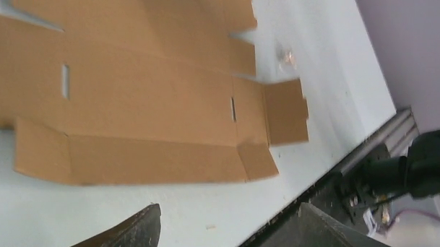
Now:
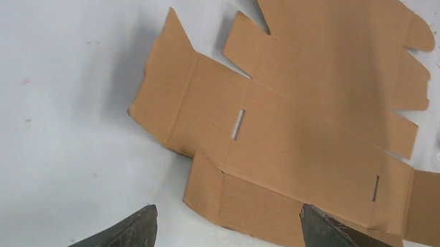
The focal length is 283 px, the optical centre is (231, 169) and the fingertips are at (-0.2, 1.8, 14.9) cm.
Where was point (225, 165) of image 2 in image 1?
[66, 127]
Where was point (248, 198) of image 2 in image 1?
[104, 152]
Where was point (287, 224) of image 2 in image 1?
[156, 163]
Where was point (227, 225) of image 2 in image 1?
[86, 182]
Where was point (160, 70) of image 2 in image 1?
out of view
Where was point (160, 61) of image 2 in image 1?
out of view
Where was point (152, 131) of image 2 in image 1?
out of view
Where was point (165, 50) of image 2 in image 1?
out of view
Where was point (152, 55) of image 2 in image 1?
out of view
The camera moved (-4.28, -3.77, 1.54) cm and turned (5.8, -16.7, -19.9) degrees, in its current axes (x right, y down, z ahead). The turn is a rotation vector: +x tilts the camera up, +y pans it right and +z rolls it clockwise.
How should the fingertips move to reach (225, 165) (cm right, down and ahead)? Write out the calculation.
Match in image 1: (66, 127)
Lens distortion: small
Corrected for the turn = (66, 127) rotated by (-5.8, 16.7, 19.9) degrees = (179, 124)
Disparity in x = 179 − 225 = -46 px
Pixels from centre = 179 − 231 = -52 px
Depth = (focal length × move right − pixels from centre × move ahead) ÷ disparity = (283 × (-4.28) − (-52) × 1.54) ÷ (-46) = (-1211.24 − (-80.08)) ÷ (-46) = -1131.16 ÷ (-46) = 24.6 cm
Right of the camera = (x − centre x) × depth ÷ focal length = (225 − 231) × 24.6 ÷ 283 = -0.5 cm
Down from the camera = (y − centre y) × depth ÷ focal length = (165 − 169) × 24.6 ÷ 283 = -0.3 cm
Offset = (right, down, depth) − fingertips = (-0.5, -0.3, 24.6) − (-0.2, 1.8, 14.9) = (-0.3, -2.1, 9.7) cm
Is that point where the fingertips would close? no
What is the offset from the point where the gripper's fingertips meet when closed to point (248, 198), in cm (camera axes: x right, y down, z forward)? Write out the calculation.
Match in image 1: (104, 152)
Lens distortion: small
Corrected for the turn = (104, 152) rotated by (-5.8, 16.7, 19.9) degrees = (200, 155)
Disparity in x = 200 − 248 = -48 px
Pixels from centre = 200 − 231 = -31 px
Depth = (focal length × move right − pixels from centre × move ahead) ÷ disparity = (283 × (-4.28) − (-31) × 1.54) ÷ (-48) = (-1211.24 − (-47.74)) ÷ (-48) = -1163.5 ÷ (-48) = 24.2 cm
Right of the camera = (x − centre x) × depth ÷ focal length = (248 − 231) × 24.2 ÷ 283 = 1.5 cm
Down from the camera = (y − centre y) × depth ÷ focal length = (198 − 169) × 24.2 ÷ 283 = 2.5 cm
Offset = (right, down, depth) − fingertips = (1.5, 2.5, 24.2) − (-0.2, 1.8, 14.9) = (1.7, 0.7, 9.3) cm
Is that point where the fingertips would close? no
